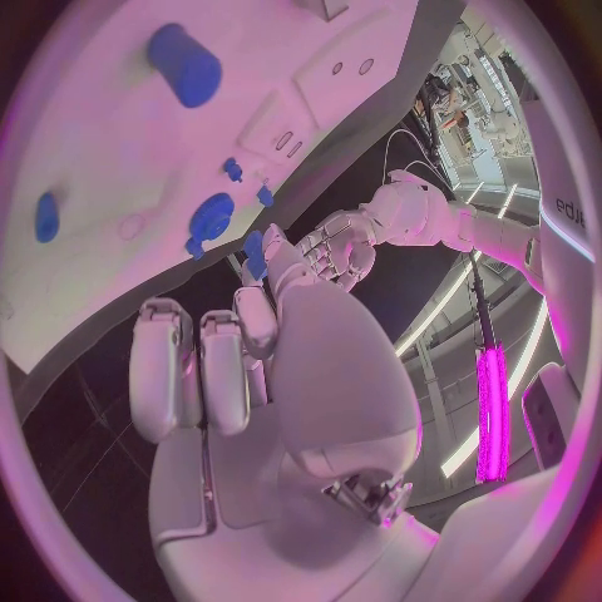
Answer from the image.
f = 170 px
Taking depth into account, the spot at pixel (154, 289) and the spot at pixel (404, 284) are 1.41 meters apart.
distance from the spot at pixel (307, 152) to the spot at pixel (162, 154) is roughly 0.24 meters
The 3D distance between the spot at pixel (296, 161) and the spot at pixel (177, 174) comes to 0.20 meters.
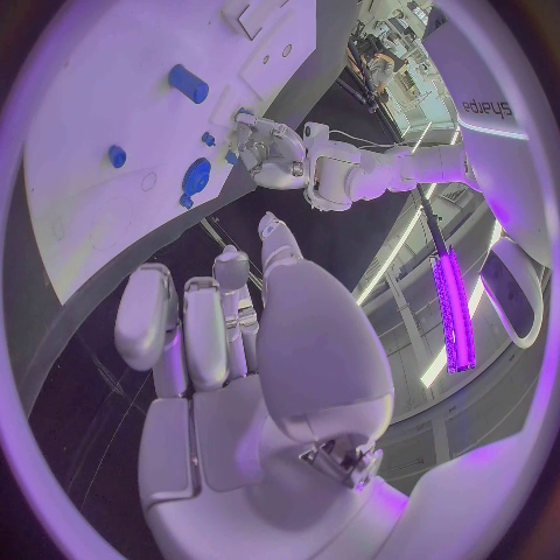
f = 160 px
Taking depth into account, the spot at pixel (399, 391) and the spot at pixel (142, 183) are 3.29 meters apart.
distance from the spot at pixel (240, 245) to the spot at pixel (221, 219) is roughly 0.19 meters
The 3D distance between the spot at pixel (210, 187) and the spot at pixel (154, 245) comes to 0.17 meters.
